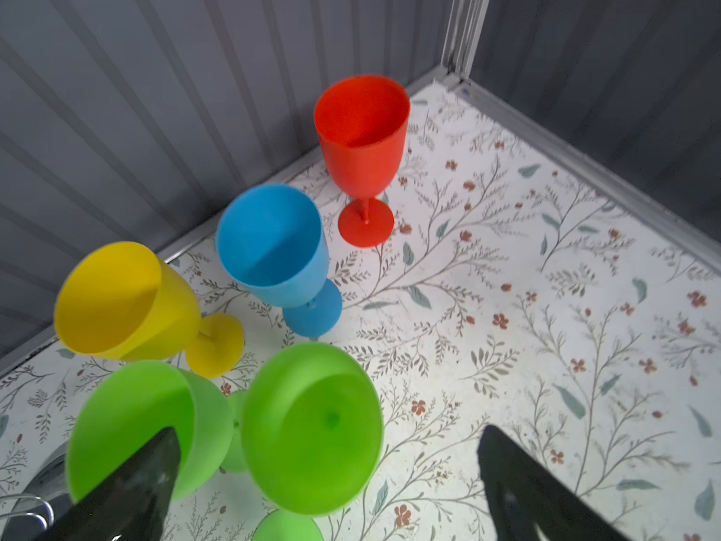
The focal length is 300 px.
Which way to the blue plastic goblet near <271, 245> from the tool tip, left or right? Tell me briefly.
Going by the photo, left.

Which way to the red plastic goblet near <364, 107> from the tool tip, left or right? Tell me briefly.
Going by the photo, right.

How much does the wrist need to advance for the fingertips to be even with the blue plastic goblet near <271, 245>? Tell me briefly.
Roughly 20.7 centimeters ahead of the tips.

Would the jaws have to travel up or down in the wrist-cam image to be aimed directly at the red plastic goblet near <364, 107>? Answer in a sentence.
Move the hand up.

Project the fingertip-to-red plastic goblet near <364, 107> vector onto the approach axis: how long is it? Answer in a sentence.
It's 27.1 centimeters.

